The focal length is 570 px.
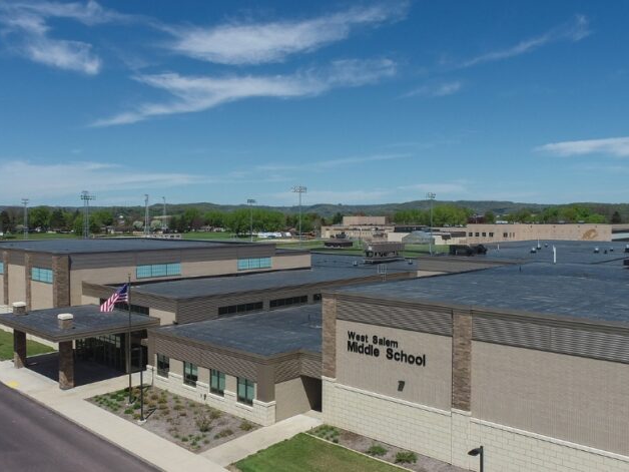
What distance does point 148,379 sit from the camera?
4181 centimetres

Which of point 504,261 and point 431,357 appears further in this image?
point 504,261

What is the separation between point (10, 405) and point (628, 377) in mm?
36415

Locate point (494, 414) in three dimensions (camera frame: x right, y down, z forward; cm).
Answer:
(862, 858, 2748)

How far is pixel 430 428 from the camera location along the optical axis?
97.0 ft

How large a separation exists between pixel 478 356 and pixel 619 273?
25.4 m

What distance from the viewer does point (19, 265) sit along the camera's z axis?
59175 mm

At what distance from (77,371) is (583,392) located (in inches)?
1458

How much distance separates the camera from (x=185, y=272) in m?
61.1

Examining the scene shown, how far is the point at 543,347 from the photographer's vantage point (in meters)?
26.0

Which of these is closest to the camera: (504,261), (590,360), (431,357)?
(590,360)

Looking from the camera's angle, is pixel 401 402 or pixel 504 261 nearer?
pixel 401 402

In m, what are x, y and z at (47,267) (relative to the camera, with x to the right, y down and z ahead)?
(-26.04, 3.05, 54.38)

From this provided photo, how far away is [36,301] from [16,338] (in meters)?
11.1

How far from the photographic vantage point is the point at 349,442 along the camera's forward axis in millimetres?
31386

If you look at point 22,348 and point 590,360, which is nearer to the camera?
point 590,360

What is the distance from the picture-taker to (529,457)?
86.5 ft

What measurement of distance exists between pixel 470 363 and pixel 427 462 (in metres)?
5.63

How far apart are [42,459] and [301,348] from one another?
15824 mm

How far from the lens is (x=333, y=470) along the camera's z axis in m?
27.9

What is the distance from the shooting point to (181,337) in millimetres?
38940

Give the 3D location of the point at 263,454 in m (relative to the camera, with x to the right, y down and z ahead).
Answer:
(-2.67, 11.50, 29.69)

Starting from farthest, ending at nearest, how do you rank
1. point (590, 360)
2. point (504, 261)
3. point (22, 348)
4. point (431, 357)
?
point (504, 261)
point (22, 348)
point (431, 357)
point (590, 360)
